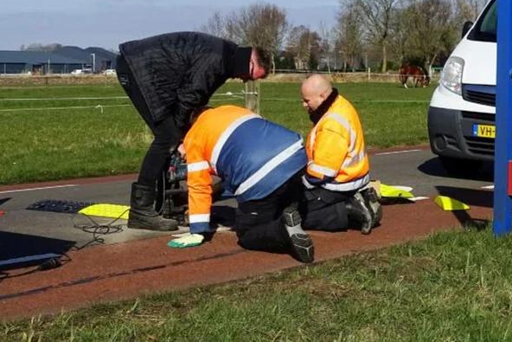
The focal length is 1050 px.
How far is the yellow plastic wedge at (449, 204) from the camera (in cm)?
978.1
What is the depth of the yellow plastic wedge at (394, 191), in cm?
1017.2
